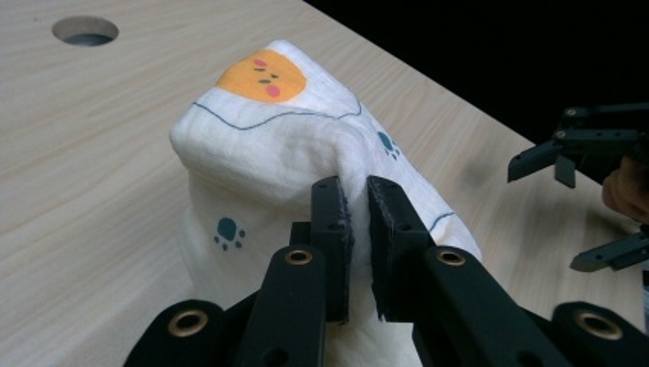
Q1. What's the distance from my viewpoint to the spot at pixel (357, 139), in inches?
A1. The camera is 4.3 in from the spot at pixel (357, 139).

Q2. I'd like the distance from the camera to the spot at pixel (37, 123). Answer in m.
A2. I'd estimate 0.225 m.

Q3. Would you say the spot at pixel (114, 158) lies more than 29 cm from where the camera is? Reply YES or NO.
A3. NO

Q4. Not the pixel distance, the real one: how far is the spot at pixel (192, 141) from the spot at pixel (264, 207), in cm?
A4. I get 3.4 cm.

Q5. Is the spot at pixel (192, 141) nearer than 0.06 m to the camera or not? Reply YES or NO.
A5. NO

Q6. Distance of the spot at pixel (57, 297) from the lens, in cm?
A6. That's 16.7 cm.

